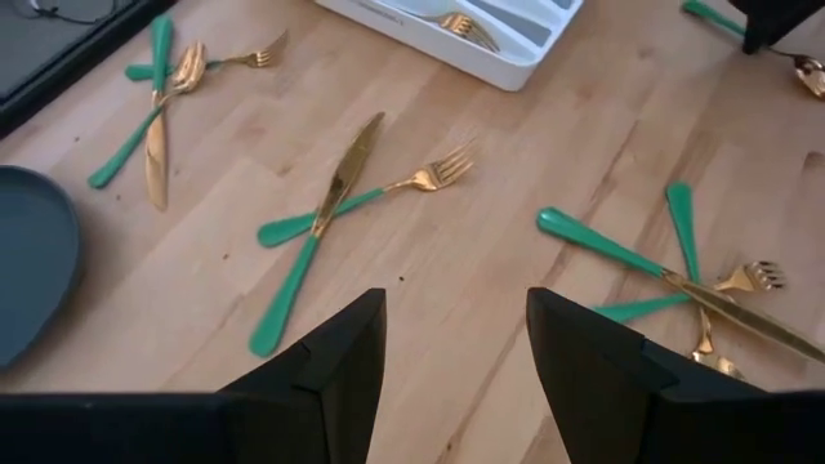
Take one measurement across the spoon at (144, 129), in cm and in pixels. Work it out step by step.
Real span ≈ 16.6 cm
Edge pixels: (100, 188), (204, 50)
Span in the image = √((204 - 100)² + (188 - 50)²) = 173 px
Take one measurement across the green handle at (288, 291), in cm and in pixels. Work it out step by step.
Real span ≈ 9.9 cm
Edge pixels: (257, 355), (316, 237)
Span in the image = √((316 - 257)² + (355 - 237)²) = 132 px
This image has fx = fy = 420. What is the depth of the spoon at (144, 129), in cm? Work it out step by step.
Distance from the camera = focal length × real span / span in the image = 420 × 16.6 / 173 = 40.3 cm
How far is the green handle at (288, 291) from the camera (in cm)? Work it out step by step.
Distance from the camera = focal length × real span / span in the image = 420 × 9.9 / 132 = 31.5 cm
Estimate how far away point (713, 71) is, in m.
0.406
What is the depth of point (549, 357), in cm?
9.0
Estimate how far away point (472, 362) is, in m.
0.304
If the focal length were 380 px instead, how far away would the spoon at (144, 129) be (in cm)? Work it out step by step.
Distance from the camera = focal length × real span / span in the image = 380 × 16.6 / 173 = 36.5 cm
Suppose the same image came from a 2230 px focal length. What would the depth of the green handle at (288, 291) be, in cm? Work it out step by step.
Distance from the camera = focal length × real span / span in the image = 2230 × 9.9 / 132 = 167.2 cm
